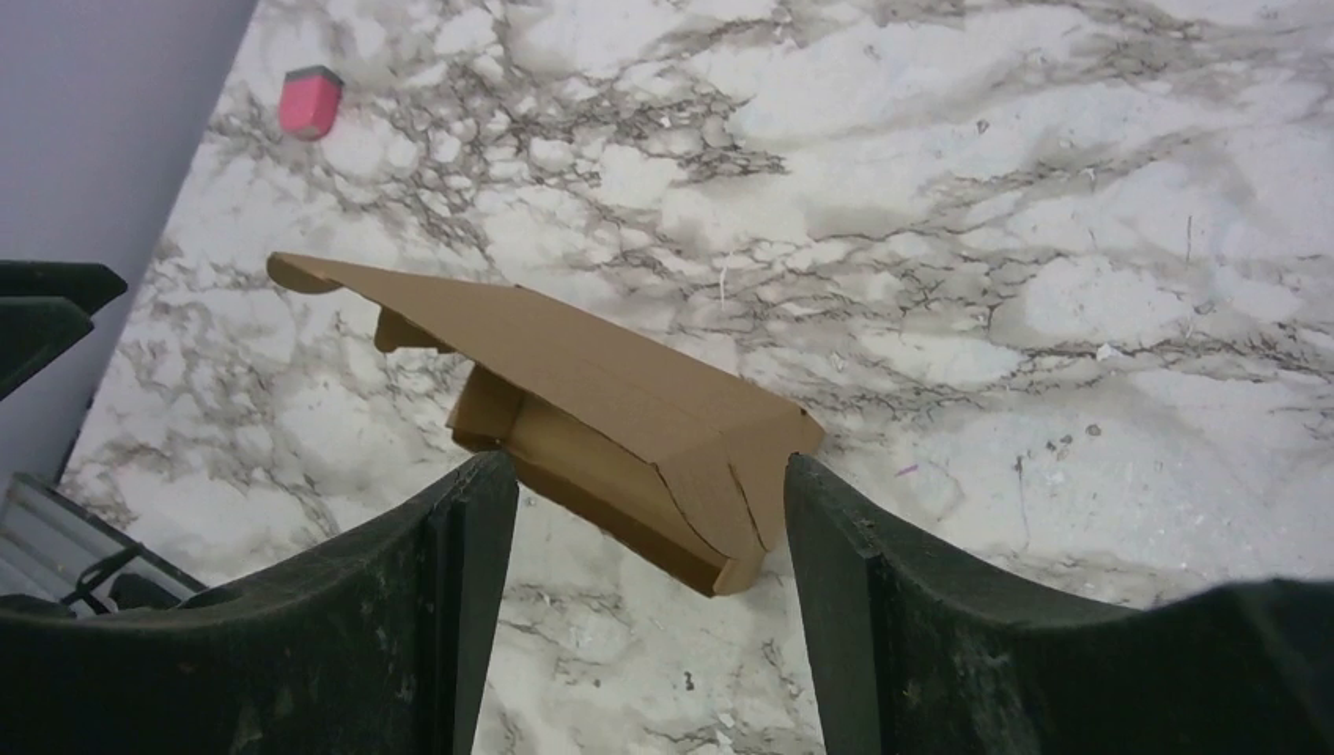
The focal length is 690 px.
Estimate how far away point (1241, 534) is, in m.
0.28
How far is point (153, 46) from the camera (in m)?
0.61
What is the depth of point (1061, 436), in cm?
31.4
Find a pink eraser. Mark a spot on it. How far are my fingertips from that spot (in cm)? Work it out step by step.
Where the fingertips would meet: pixel (647, 468), depth ≈ 14.9 cm
Pink eraser: pixel (310, 101), depth ≈ 53.3 cm
Forward = object depth - fingertip depth = 53.3 - 14.9 = 38.4 cm
Right of the fingertips ≈ -27.9 cm
Down from the fingertips ≈ -23.9 cm
Total distance = √(forward² + right² + down²) = √(38.4² + (-27.9)² + (-23.9)²) = 53.1 cm
